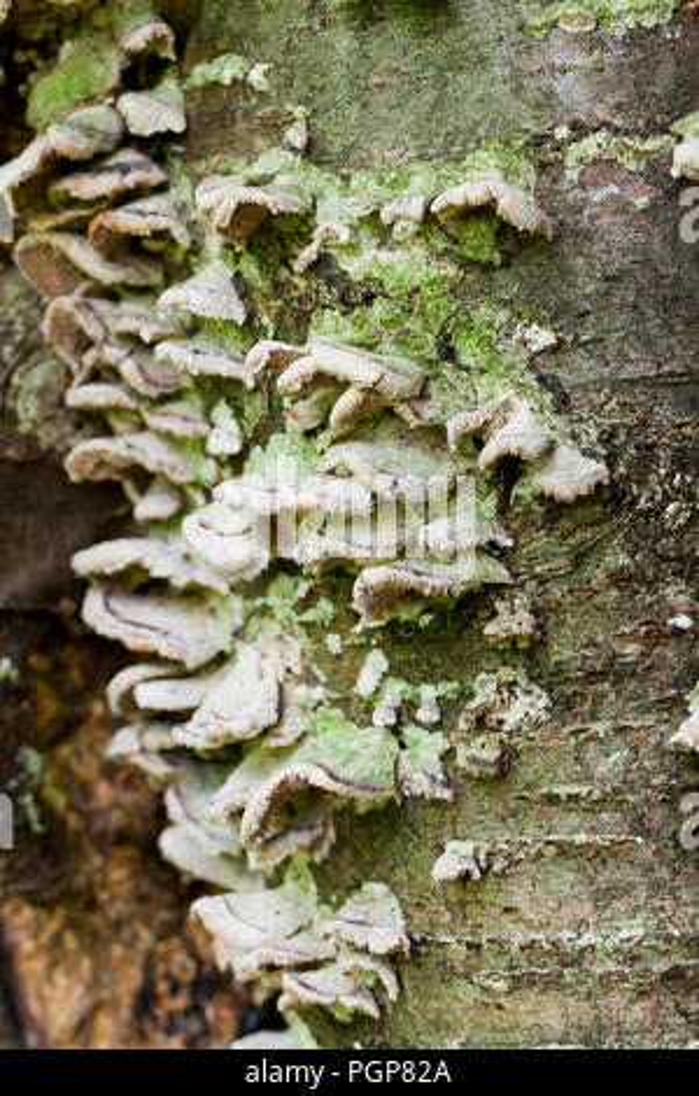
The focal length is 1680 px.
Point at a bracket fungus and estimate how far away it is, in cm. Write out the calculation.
Location: (145, 563)
Endpoints: (78, 553), (224, 584)
Size in the image = sqrt((224 - 78)^2 + (584 - 553)^2) = 149 px
True size: about 3.1 cm
Distance = focal length * true size / size in the image = 1680 * 3.1 / 149 = 35.0 cm
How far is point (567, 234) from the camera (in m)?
0.287
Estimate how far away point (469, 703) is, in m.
0.299
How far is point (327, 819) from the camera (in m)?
0.326
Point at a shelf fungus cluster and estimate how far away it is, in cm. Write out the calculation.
Location: (311, 945)
Endpoints: (194, 915), (406, 954)
Size in the image = sqrt((406 - 194)^2 + (954 - 915)^2) = 216 px
True size: about 4.1 cm
Distance = focal length * true size / size in the image = 1680 * 4.1 / 216 = 31.9 cm
